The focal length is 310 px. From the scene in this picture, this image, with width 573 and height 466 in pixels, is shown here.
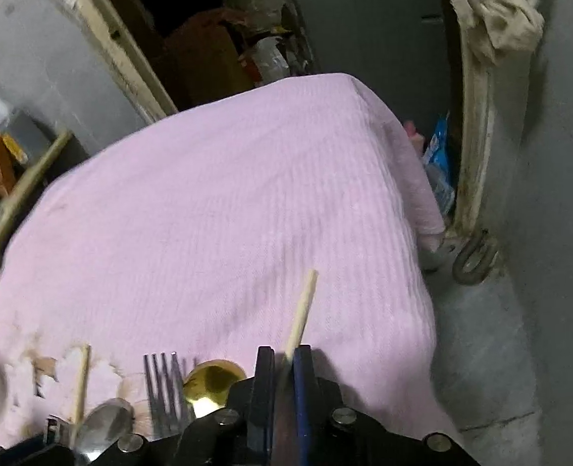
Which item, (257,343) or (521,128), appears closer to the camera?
(257,343)

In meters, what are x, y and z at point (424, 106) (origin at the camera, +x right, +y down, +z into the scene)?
(0.482, -0.461, 0.960)

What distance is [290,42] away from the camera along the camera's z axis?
1.360 m

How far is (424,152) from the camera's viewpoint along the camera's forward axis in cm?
99.9

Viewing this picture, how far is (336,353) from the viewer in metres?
0.119

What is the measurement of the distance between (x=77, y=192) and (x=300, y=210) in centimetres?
26.1

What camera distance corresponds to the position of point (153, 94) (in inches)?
23.58

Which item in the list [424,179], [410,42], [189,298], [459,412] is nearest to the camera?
[189,298]

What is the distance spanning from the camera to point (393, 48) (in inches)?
31.59

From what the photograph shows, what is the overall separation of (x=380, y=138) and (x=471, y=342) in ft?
2.448

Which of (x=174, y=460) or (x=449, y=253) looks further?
(x=449, y=253)

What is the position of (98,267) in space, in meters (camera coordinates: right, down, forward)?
(-0.141, 0.021, 0.202)

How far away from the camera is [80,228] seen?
242 millimetres

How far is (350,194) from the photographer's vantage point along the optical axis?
0.171 m

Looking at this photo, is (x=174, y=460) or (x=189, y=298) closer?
(x=174, y=460)

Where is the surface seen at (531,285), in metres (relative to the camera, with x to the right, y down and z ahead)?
(0.658, 0.112, 0.633)

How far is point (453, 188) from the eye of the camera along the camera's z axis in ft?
2.786

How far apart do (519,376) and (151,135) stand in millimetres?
953

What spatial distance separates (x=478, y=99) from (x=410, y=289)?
665 mm

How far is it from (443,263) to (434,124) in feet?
1.698

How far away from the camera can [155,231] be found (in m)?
0.202

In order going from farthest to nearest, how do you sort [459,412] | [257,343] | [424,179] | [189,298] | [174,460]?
[459,412] → [424,179] → [189,298] → [257,343] → [174,460]

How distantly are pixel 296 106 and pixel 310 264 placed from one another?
159mm
